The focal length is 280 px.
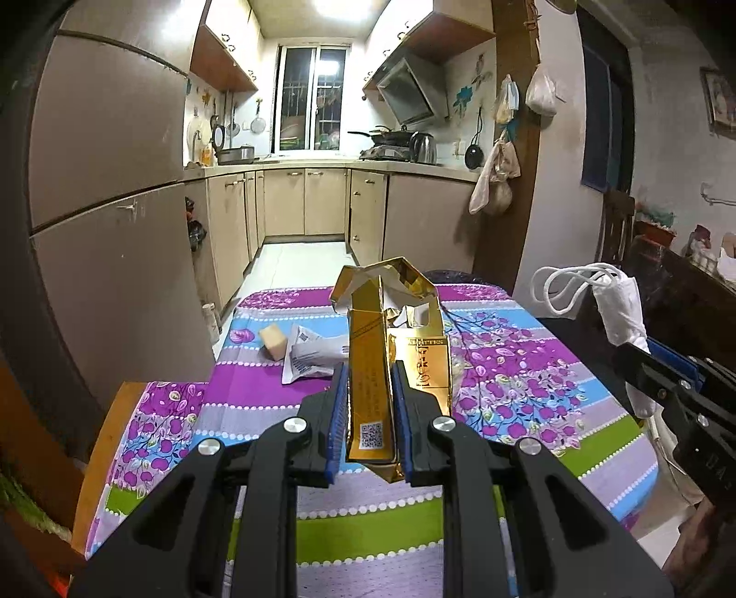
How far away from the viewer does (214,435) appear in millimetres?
248

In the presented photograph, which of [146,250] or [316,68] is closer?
[146,250]

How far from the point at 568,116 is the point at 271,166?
7.840 ft

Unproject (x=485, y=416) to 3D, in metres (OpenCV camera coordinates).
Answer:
(0.138, 0.135, 0.300)

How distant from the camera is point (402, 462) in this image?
0.234 ft

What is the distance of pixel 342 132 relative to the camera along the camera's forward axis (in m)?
2.699

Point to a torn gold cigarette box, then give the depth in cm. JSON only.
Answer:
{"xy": [373, 359], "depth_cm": 11.5}

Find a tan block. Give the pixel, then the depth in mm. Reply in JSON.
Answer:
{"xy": [275, 341], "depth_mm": 364}

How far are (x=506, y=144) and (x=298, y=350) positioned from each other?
1.207 metres

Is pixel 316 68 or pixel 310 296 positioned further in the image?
pixel 316 68

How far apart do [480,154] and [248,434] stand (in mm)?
1572

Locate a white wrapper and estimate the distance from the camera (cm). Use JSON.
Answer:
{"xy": [311, 354], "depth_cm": 33.7}

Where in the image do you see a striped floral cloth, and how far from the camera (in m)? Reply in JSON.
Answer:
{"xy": [506, 368], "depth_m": 0.381}

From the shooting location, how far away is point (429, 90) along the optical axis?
4.823 feet

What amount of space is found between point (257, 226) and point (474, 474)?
240.5 centimetres

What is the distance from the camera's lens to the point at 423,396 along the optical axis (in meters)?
0.093

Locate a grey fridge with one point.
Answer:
[106,230]

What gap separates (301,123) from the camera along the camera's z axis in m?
2.600

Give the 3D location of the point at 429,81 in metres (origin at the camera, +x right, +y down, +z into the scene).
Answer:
(0.401, -1.509, 1.442)

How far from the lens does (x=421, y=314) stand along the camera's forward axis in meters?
0.144

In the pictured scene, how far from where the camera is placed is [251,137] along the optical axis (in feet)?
7.965

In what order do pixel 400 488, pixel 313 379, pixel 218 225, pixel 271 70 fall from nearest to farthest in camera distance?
pixel 400 488 → pixel 313 379 → pixel 218 225 → pixel 271 70
